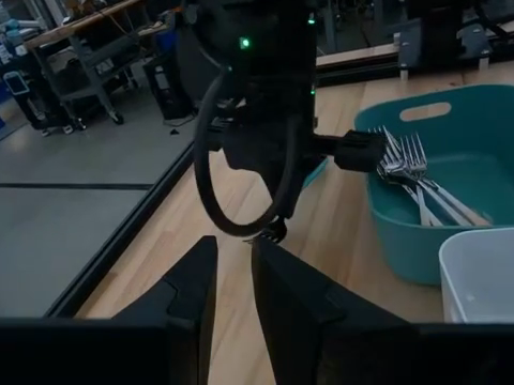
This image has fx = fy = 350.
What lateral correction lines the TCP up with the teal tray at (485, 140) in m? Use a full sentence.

To be in line with the teal tray at (485, 140), the fingertips should slide 0.291 m right.

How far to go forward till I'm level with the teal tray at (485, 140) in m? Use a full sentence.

The forward distance from the fingertips along the tool axis to the teal tray at (485, 140) is 0.276 m.

